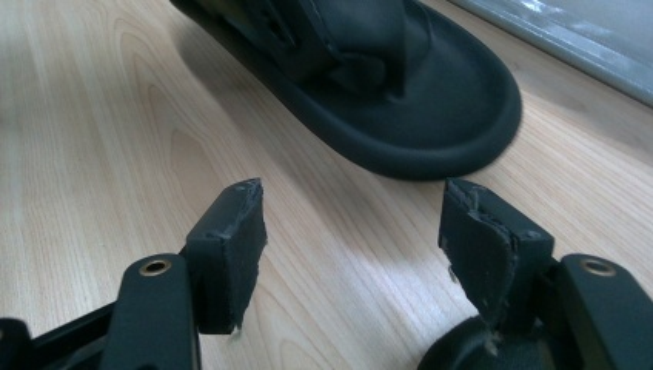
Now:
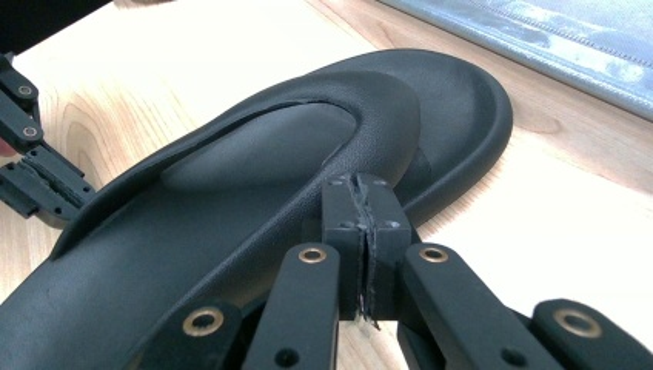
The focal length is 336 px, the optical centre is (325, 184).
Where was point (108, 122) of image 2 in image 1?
[159, 35]
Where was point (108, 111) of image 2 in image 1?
[158, 28]
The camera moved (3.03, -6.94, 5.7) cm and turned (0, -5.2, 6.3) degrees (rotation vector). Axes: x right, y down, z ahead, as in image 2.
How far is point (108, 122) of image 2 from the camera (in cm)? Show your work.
Match in image 1: (159, 35)
Lens distortion: small
Without the rotation = (159, 35) rotated by (0, 5.2, -6.3) degrees = (181, 58)
Shift in x = 181 − 108 = 73 px
Pixels from centre = 181 − 325 = -144 px
Depth = (focal length × move right − pixels from centre × move ahead) / shift = (336 × 3.03 − (-144) × 5.7) / 73 = (1018.08 − (-820.8)) / 73 = 1838.88 / 73 = 25.2 cm
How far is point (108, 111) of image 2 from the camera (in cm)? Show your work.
Match in image 1: (158, 28)
Lens distortion: small
Without the rotation = (158, 28) rotated by (0, 5.2, -6.3) degrees = (179, 51)
Shift in x = 179 − 108 = 71 px
Pixels from centre = 179 − 325 = -146 px
Depth = (focal length × move right − pixels from centre × move ahead) / shift = (336 × 3.03 − (-146) × 5.7) / 71 = (1018.08 − (-832.2)) / 71 = 1850.28 / 71 = 26.1 cm
